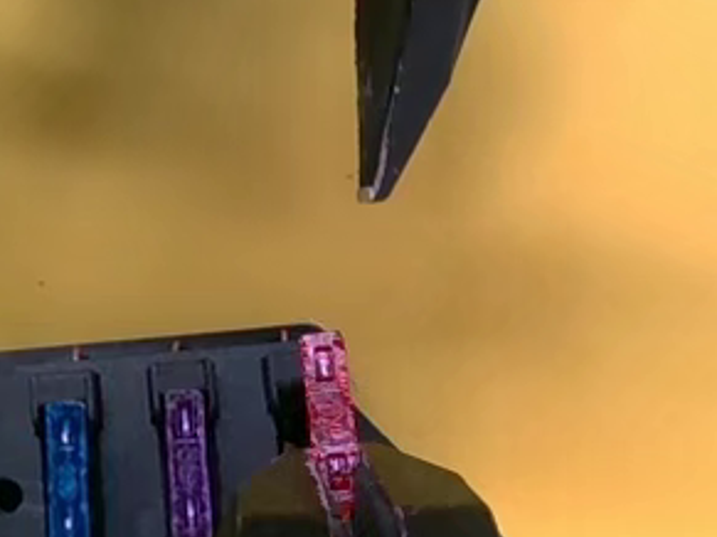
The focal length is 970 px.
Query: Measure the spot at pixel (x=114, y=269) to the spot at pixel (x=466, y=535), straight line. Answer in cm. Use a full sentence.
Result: The Euclidean distance from the spot at pixel (x=114, y=269) to the spot at pixel (x=466, y=535) measures 9.9 centimeters.
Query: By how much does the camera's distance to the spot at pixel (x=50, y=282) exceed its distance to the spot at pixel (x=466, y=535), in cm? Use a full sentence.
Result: Behind the spot at pixel (x=466, y=535), at a greater camera distance, sits the spot at pixel (x=50, y=282), by 8.1 centimeters.
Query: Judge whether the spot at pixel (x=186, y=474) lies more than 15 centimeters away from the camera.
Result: no
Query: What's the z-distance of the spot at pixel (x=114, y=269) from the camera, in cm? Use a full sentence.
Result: The spot at pixel (x=114, y=269) lies at roughly 15.8 centimeters from the camera.
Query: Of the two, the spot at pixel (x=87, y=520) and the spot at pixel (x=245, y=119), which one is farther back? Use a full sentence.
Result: Of the two, the spot at pixel (x=87, y=520) and the spot at pixel (x=245, y=119), the farther is the spot at pixel (x=245, y=119).
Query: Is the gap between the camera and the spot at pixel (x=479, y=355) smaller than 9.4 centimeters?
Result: no
